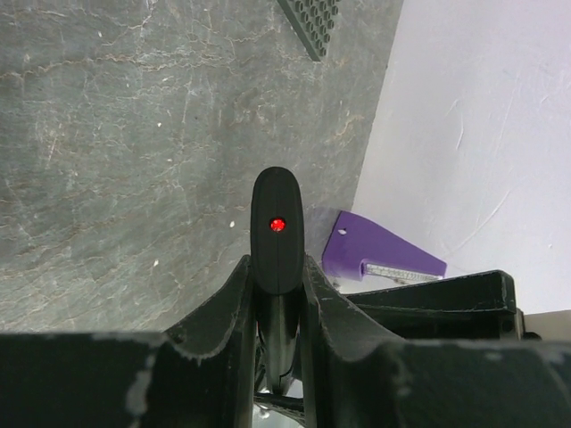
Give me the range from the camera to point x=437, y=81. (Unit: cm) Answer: Point x=437, y=81 sits about 78.2 cm away.
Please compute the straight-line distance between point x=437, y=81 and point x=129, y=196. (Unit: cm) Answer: Looks like 73.1 cm.
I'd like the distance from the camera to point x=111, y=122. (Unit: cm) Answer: Depth: 20.8 cm.
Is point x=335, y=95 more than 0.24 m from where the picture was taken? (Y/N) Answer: Y.
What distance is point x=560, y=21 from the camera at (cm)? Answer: Around 70.1 cm.
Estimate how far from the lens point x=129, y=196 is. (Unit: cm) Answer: Approximately 23.3 cm.
